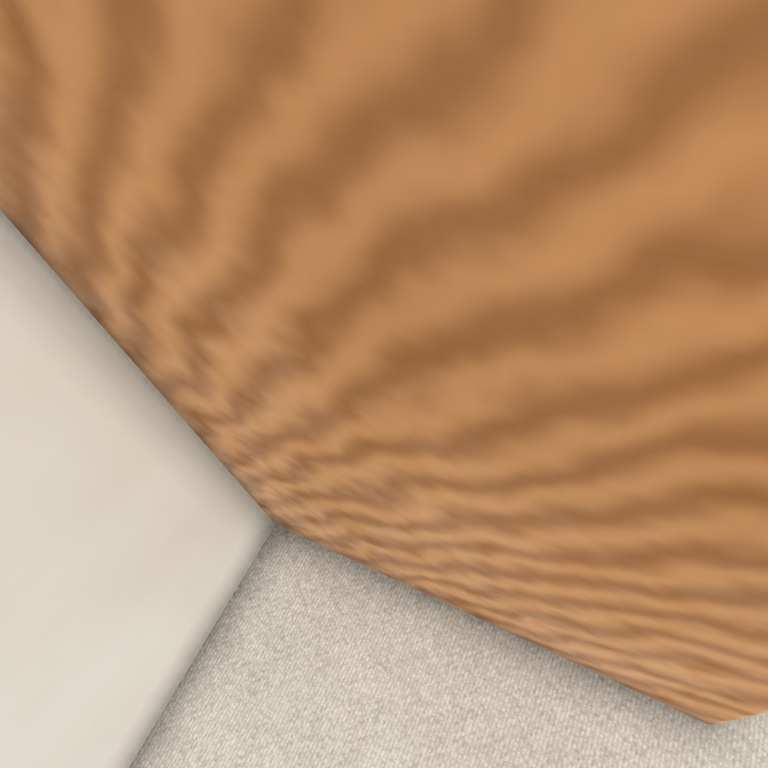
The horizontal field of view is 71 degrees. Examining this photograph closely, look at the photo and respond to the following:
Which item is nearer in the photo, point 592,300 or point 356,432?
point 592,300

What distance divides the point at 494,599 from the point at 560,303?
1.148 feet

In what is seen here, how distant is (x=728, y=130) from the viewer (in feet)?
0.33

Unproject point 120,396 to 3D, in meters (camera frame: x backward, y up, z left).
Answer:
(-0.372, -0.009, 0.182)

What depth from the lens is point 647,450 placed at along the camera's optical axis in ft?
0.61

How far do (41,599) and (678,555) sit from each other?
1.263ft

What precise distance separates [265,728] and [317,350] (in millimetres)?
426

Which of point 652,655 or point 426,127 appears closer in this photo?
point 426,127

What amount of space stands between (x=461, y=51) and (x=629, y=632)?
1.186 feet

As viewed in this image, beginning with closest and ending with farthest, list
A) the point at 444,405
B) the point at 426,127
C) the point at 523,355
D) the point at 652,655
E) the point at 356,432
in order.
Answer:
the point at 426,127 → the point at 523,355 → the point at 444,405 → the point at 356,432 → the point at 652,655

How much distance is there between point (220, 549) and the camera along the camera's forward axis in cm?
53.0

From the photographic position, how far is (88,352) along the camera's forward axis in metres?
0.34

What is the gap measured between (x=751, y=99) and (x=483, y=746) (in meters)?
0.51

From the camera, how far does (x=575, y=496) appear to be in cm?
23.7

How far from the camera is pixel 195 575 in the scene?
0.51 metres

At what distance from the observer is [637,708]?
1.500 ft

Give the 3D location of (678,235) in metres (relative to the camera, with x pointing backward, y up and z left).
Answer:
(-0.120, 0.033, -0.065)

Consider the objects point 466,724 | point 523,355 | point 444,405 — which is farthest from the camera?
point 466,724

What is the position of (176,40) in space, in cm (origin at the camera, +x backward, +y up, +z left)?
(-14.0, 8.9, 5.4)

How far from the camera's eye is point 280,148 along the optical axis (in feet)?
0.50

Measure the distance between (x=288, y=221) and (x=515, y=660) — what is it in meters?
0.47

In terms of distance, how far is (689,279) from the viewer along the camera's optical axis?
127mm
